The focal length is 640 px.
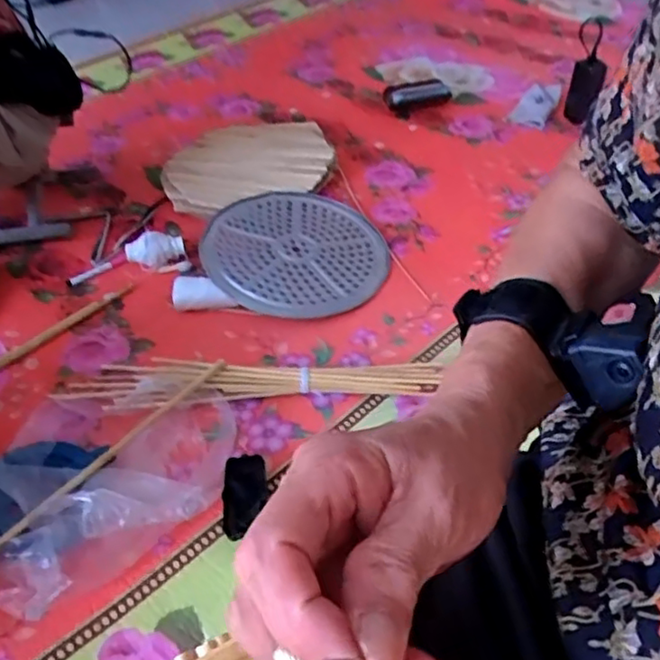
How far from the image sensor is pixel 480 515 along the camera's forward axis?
0.222 m

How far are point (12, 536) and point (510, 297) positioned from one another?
634 millimetres

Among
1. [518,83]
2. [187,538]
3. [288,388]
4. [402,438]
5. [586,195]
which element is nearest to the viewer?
[402,438]

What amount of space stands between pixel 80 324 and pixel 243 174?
447 millimetres

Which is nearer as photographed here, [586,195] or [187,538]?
[586,195]

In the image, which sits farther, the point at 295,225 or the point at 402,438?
the point at 295,225

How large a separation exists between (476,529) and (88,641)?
0.597m

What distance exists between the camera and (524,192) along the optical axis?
132.7cm

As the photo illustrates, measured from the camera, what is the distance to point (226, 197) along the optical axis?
4.011ft

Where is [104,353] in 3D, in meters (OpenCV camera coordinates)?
(-0.348, 0.037, 0.989)

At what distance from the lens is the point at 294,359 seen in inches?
38.33

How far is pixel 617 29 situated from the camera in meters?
2.009

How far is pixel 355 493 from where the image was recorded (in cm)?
21.0

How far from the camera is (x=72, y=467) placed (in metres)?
0.789

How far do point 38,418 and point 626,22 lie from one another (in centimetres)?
212.0

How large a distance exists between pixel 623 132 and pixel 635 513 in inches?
7.09

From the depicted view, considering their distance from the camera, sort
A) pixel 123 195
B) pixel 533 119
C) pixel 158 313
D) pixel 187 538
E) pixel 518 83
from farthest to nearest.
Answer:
pixel 518 83
pixel 533 119
pixel 123 195
pixel 158 313
pixel 187 538

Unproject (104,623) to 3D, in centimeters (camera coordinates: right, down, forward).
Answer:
(-24.1, 31.3, 68.4)

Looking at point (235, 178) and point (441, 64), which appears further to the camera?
point (441, 64)

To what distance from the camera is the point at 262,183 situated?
124.6 centimetres

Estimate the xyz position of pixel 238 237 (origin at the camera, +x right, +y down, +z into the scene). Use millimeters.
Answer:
(-161, -162, 1128)

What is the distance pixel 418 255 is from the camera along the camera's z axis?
3.863 ft

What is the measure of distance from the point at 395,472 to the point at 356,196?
1.136 meters
